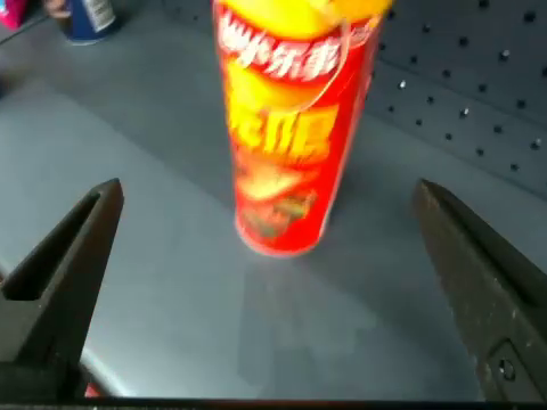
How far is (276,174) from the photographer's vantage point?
17.8 centimetres

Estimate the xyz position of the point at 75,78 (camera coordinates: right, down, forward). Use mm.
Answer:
(-194, -125, 353)

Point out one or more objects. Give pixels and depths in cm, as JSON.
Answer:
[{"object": "can", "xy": [294, 125], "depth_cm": 14.7}]

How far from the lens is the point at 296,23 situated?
0.109 m

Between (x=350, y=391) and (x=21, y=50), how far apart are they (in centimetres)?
43.4

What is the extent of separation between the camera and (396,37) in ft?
0.970

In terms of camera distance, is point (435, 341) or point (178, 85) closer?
point (435, 341)

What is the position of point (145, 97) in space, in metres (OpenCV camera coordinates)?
(-0.121, -0.101, 0.345)

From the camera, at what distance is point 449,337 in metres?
0.242

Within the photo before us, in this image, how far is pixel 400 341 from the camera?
23.8cm

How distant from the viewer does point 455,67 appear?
0.924ft

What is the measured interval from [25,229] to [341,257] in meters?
0.229

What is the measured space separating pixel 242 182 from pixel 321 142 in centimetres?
5.8

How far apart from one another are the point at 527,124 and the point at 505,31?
66 mm

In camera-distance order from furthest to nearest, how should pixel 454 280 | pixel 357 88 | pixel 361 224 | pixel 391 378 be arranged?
pixel 361 224 → pixel 391 378 → pixel 357 88 → pixel 454 280

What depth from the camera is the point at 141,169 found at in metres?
0.299

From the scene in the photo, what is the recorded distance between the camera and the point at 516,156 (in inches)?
11.52

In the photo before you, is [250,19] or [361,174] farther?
[361,174]
